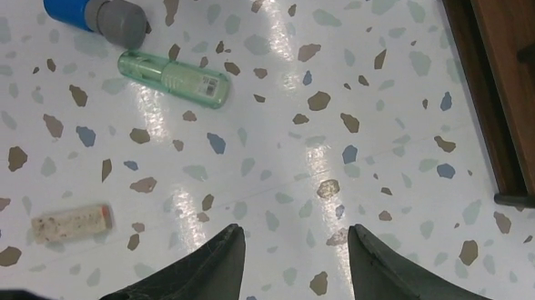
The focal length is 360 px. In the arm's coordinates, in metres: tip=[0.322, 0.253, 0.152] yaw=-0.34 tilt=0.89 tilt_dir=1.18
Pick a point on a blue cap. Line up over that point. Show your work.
Blue cap: pixel (65, 1)
Going straight down, the gripper lands at: (286, 213)
Gap right in the picture ≈ -0.158 m
Gap up in the picture ≈ 0.154 m
Picture right, in the arm's axes = (cos(yaw), sin(yaw)) = (cos(-0.34), sin(-0.34)) = (0.943, -0.333)
Picture up, in the arm's axes = (-sin(yaw), cos(yaw)) = (0.333, 0.943)
Move = gap right × picture right + gap up × picture up = -0.158 × (0.943, -0.333) + 0.154 × (0.333, 0.943) = (-0.098, 0.198) m
New position = tip + move = (0.322, 0.253) + (-0.098, 0.198) = (0.224, 0.451) m
Length of the move = √((-0.098)² + 0.198²) = 0.221 m
Lined up before the move (within 0.02 m)? 0.221 ≥ 0.02, so no
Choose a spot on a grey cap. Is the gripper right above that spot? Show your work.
Grey cap: pixel (120, 20)
Going straight down, the gripper lands at: (286, 213)
Gap right in the picture ≈ -0.118 m
Gap up in the picture ≈ 0.139 m
Picture right, in the arm's axes = (cos(yaw), sin(yaw)) = (cos(-0.34), sin(-0.34)) = (0.943, -0.333)
Picture up, in the arm's axes = (-sin(yaw), cos(yaw)) = (0.333, 0.943)
Move = gap right × picture right + gap up × picture up = -0.118 × (0.943, -0.333) + 0.139 × (0.333, 0.943) = (-0.065, 0.170) m
New position = tip + move = (0.322, 0.253) + (-0.065, 0.170) = (0.257, 0.423) m
Length of the move = √((-0.065)² + 0.170²) = 0.182 m
Lined up (within 0.02 m)? 0.182 ≥ 0.02, so no
